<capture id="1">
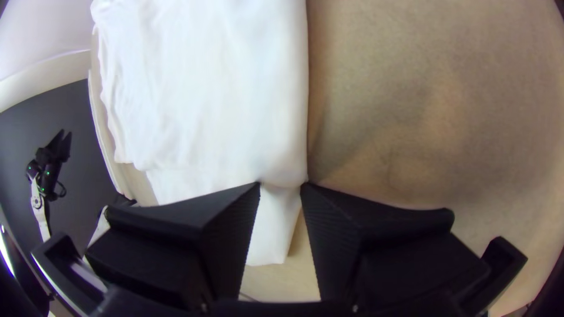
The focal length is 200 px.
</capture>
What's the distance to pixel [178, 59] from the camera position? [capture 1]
14.3cm
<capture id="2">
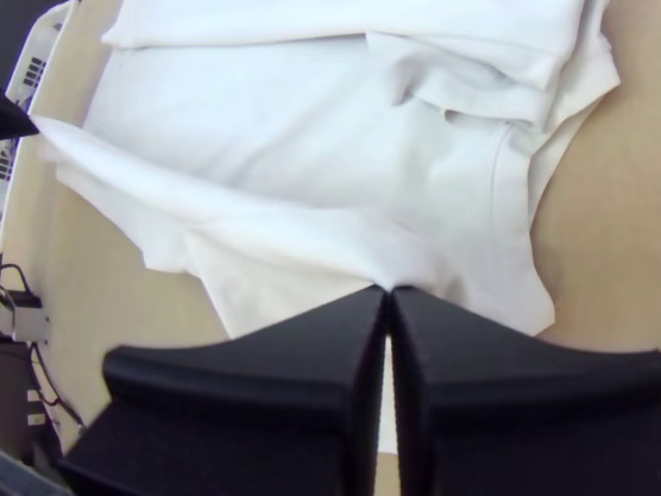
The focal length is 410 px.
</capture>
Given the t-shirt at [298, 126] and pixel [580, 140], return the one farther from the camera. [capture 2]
the t-shirt at [298, 126]
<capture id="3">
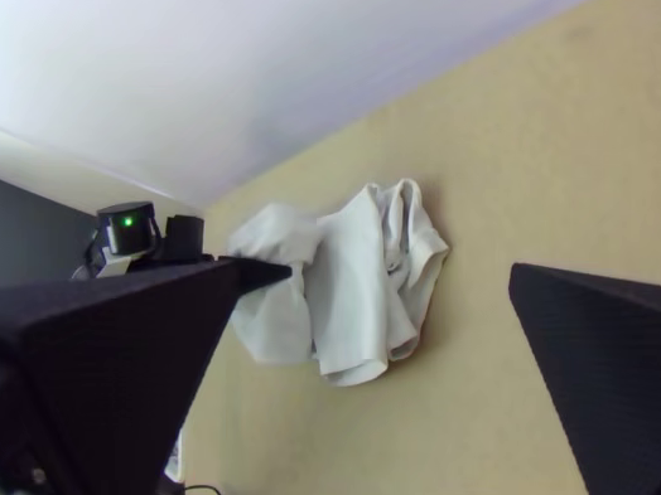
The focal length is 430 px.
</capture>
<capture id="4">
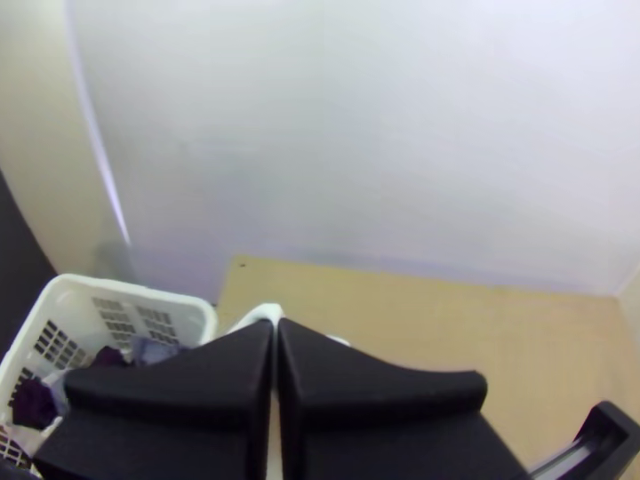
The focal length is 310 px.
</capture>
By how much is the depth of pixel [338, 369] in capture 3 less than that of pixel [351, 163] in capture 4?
8.2cm
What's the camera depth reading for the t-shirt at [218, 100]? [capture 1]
12.6cm
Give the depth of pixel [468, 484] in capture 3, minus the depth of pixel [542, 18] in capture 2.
18.3cm
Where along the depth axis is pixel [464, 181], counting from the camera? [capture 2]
24.3cm
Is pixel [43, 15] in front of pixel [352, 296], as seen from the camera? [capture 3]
nope
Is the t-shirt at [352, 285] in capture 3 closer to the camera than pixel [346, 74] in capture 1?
nope
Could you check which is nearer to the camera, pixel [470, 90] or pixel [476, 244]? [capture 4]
pixel [470, 90]
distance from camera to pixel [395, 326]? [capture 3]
46.3cm
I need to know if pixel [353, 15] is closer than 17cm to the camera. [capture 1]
yep
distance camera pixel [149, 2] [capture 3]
56.1cm
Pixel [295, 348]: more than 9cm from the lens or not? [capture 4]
nope
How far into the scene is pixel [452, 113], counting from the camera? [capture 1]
6.3cm
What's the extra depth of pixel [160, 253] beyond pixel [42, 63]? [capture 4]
40.3cm
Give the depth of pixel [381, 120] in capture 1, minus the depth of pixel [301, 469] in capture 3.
-48.6cm
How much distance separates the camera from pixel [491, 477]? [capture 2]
3.4cm
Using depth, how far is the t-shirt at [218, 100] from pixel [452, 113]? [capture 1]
13.1cm
